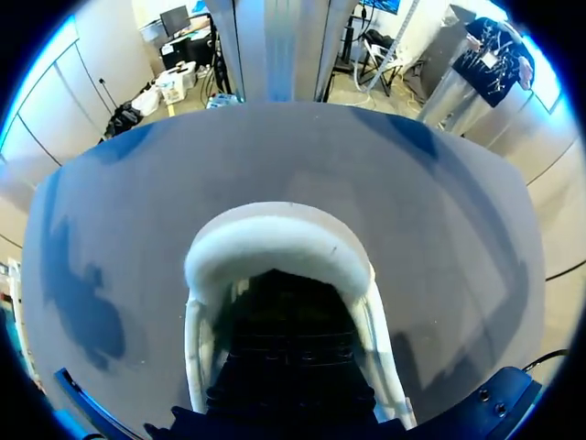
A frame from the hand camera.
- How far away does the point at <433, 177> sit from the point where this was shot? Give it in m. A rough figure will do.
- 0.19 meters
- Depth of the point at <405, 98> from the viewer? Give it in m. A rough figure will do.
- 1.57 meters
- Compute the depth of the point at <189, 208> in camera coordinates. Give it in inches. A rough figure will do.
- 6 inches
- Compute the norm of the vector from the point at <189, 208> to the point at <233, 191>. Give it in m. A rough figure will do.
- 0.05 meters
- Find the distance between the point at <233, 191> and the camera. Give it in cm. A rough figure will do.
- 17 centimeters
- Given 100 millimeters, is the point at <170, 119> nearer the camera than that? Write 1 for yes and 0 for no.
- 0
